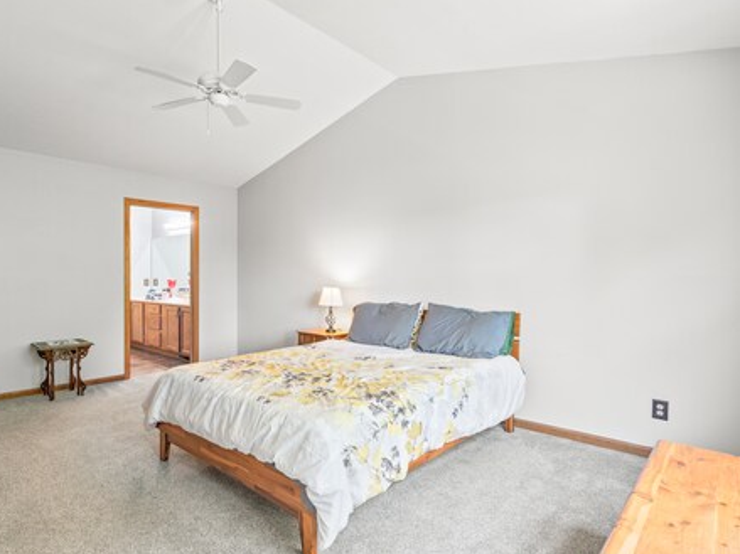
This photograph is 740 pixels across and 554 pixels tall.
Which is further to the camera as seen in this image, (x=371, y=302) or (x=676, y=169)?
(x=371, y=302)

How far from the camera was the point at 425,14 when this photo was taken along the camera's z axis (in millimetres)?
3041

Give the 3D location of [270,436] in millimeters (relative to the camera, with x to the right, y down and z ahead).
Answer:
(-466, 741, 2132)

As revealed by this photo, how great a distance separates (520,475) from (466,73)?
125 inches

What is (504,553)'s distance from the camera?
2.16m

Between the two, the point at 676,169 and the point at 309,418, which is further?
the point at 676,169

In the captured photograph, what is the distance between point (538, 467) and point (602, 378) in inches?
34.9

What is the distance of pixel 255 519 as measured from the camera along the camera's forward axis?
231cm

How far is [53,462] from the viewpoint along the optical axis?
9.30 ft

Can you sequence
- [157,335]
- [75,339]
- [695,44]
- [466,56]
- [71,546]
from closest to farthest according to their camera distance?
[71,546], [695,44], [466,56], [75,339], [157,335]

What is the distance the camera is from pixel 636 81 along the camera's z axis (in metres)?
3.45

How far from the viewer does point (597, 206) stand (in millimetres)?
3581

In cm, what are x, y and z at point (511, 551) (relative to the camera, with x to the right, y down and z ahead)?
(63, 124, 218)

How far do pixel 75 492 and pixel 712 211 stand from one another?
13.7 ft

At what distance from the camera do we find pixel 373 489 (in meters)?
2.17

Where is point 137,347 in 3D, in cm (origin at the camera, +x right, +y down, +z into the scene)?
(-366, 111, 706)

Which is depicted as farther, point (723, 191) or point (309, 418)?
point (723, 191)

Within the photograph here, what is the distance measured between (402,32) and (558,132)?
140 cm

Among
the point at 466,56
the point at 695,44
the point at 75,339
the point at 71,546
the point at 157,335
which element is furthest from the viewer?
the point at 157,335

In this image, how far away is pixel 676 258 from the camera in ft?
10.9

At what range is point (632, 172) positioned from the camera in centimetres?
346

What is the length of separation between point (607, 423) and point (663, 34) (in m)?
2.55

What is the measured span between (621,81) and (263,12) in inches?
98.7
